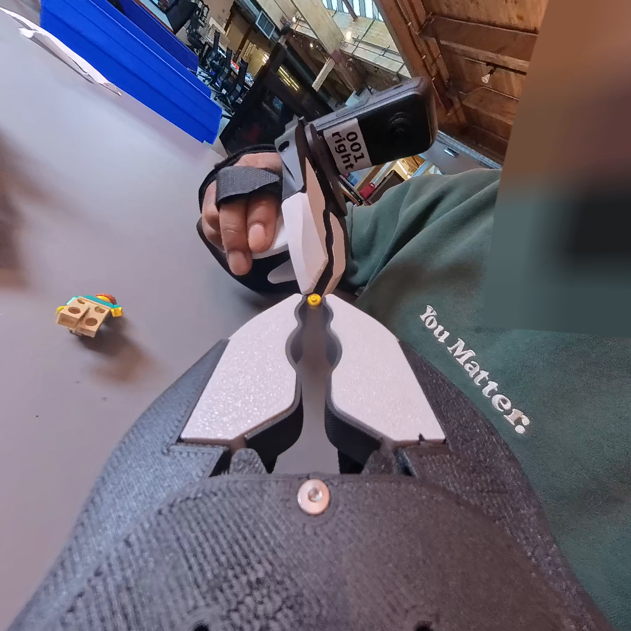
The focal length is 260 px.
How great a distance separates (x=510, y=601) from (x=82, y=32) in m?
0.769

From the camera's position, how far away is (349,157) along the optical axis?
0.726ft

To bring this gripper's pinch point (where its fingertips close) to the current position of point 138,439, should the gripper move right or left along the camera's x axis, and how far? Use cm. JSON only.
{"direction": "left", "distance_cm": 4.2}

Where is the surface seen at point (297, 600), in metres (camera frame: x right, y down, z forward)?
(-0.003, 0.042, 0.038)

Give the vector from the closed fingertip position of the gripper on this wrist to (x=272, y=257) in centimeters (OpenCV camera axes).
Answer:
(-4.5, -5.2, 13.6)

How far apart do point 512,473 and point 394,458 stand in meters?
0.025

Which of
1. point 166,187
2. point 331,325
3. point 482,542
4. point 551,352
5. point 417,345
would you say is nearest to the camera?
point 482,542

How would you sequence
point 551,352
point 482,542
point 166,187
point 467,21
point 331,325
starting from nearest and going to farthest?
point 482,542 < point 331,325 < point 551,352 < point 166,187 < point 467,21

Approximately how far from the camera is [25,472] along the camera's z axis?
3.97 inches

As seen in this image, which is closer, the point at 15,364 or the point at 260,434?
the point at 260,434

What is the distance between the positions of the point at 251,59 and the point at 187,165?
21.379 ft

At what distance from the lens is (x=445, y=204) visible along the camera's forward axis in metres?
0.313

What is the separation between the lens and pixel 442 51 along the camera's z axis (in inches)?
174.67

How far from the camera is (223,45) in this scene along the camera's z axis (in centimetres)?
474.8

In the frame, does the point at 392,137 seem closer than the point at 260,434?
No

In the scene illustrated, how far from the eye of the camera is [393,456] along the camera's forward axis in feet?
0.201

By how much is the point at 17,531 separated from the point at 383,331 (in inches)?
5.72

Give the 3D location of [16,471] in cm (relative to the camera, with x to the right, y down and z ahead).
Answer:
(-11.2, 5.9, 10.0)

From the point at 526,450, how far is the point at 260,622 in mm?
214

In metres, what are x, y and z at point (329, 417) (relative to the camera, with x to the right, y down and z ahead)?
(0.004, 0.028, 0.073)

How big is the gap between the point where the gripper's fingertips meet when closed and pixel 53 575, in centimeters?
12.1

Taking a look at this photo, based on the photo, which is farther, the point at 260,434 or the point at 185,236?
the point at 185,236

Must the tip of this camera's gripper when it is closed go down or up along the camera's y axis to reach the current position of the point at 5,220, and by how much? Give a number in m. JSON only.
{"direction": "up", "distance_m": 0.049}

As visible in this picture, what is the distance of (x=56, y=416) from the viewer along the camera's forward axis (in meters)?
0.117

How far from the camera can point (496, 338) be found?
218 mm

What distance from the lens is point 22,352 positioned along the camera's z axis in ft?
0.408

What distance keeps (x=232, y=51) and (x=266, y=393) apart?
22.312 ft
